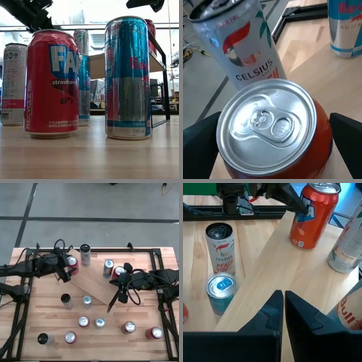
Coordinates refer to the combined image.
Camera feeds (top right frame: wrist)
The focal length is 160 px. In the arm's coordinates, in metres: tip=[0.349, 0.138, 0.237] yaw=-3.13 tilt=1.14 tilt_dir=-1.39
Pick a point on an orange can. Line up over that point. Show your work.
Orange can: at (273, 131)
Where the gripper would land: (277, 119)
Gap right in the picture ≈ 0.003 m
Gap up in the picture ≈ -0.022 m
Picture right, in the arm's axes = (cos(yaw), sin(yaw)) = (cos(-3.13), sin(-3.13)) = (-1.000, -0.012)
Picture up, in the arm's axes = (-sin(yaw), cos(yaw)) = (0.012, -1.000)
Move = gap right * picture right + gap up * picture up = 0.003 * (-1.000, -0.012) + (-0.022) * (0.012, -1.000) = (-0.003, 0.022) m
Goal = tip + move = (0.349, 0.138) + (-0.003, 0.022) = (0.346, 0.160) m
Length of the move = sqrt((-0.003)^2 + 0.022^2) = 0.022 m
Lined up to begin with (within 0.02 m)? 0.022 >= 0.02, so no
